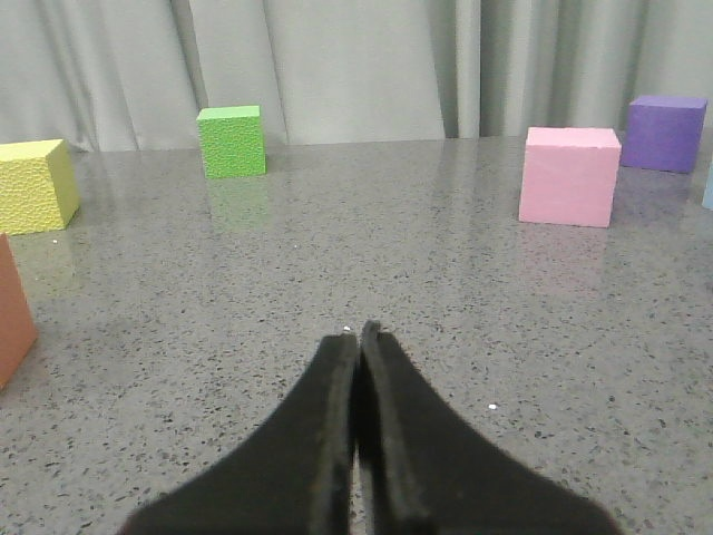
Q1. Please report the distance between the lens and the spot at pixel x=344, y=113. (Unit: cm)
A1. I'd estimate 67.9 centimeters.

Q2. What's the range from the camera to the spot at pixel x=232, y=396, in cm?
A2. 24.4 centimeters, roughly.

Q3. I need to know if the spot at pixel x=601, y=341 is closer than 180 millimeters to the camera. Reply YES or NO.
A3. NO

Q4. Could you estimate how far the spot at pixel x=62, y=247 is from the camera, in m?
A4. It's roughly 0.409 meters from the lens.

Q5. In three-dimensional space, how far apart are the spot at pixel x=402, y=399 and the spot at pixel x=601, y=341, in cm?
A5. They're about 21.6 centimeters apart.

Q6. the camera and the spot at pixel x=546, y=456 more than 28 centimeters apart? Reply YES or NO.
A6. NO

